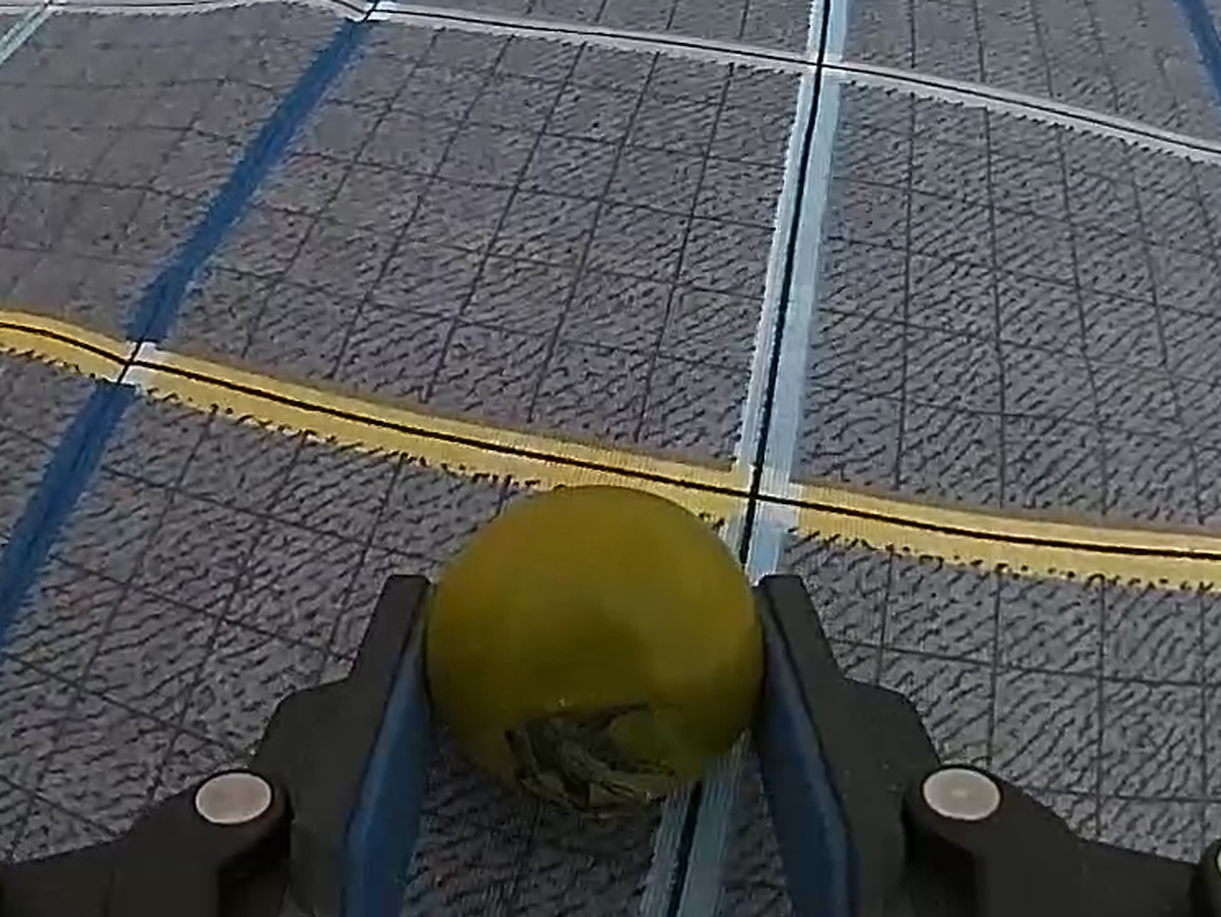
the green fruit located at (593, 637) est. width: 4 centimeters
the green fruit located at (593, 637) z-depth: 10 centimeters
